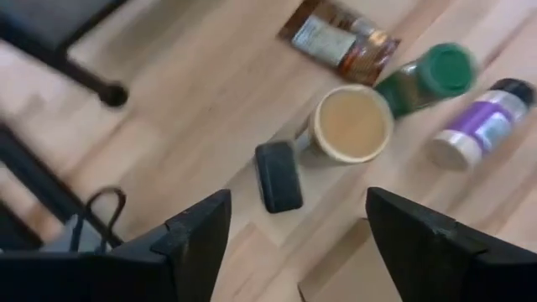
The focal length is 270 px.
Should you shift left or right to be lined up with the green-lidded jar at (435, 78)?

The green-lidded jar at (435, 78)? right.

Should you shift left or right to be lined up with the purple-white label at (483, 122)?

The purple-white label at (483, 122)? right.

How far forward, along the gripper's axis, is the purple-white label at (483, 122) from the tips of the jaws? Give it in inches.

Around 7.0in to go.

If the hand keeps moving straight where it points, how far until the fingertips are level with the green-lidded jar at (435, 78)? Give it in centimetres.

The green-lidded jar at (435, 78): 12.4cm.

